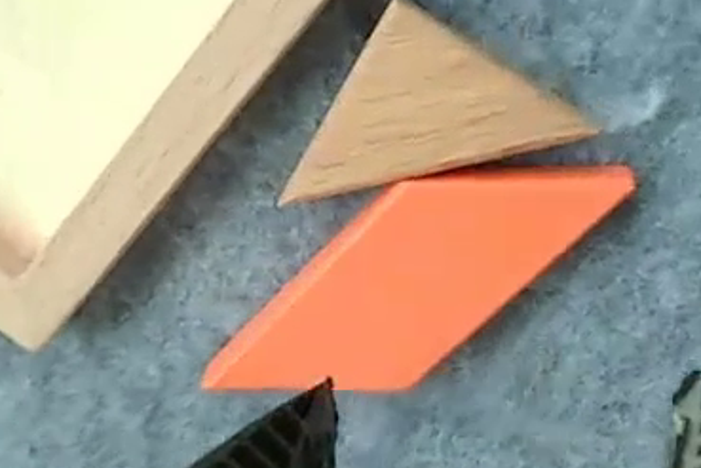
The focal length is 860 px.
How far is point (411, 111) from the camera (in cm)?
12.0
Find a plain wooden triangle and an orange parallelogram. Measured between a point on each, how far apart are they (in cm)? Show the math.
Plain wooden triangle: pixel (424, 107), depth ≈ 12.0 cm
Orange parallelogram: pixel (445, 246), depth ≈ 12.8 cm
Difference across the image ≈ 1.9 cm
Depth difference = 12.8 − 12.0 = 0.8 cm
Straight-line distance = √(difference across the image² + depth difference²) = √(1.9² + 0.8²) = 2.1 cm
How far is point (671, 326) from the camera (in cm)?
14.1
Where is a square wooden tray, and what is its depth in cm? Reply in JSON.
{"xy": [27, 18], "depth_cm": 12.7}
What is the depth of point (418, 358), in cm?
13.6
